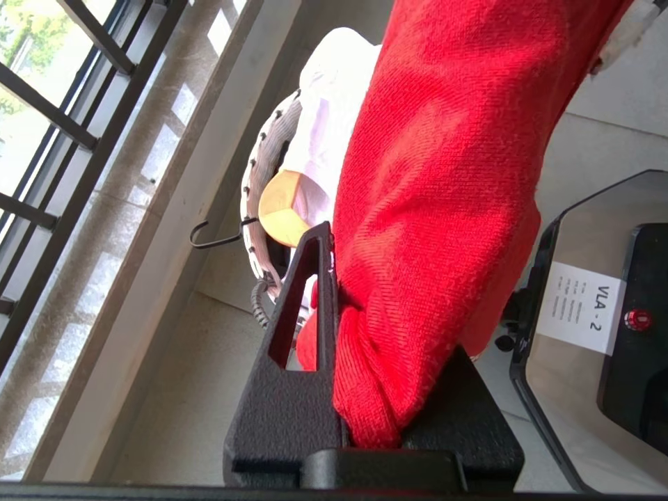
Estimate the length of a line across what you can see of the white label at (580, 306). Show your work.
Physical span: about 10.6 cm
Edge pixels: (571, 343), (590, 270)
Span in pixels = sqrt((590 - 571)^2 + (343 - 270)^2) = 75 px
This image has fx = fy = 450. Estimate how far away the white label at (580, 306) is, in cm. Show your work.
Depth = focal length * physical span / span in pixels = 450 * 10.6 / 75 = 63.6 cm
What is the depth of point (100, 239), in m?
0.73
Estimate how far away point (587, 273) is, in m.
0.63
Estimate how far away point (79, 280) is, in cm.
71.3
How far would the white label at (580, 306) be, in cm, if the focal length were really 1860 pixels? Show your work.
Depth = focal length * physical span / span in pixels = 1860 * 10.6 / 75 = 262.9 cm
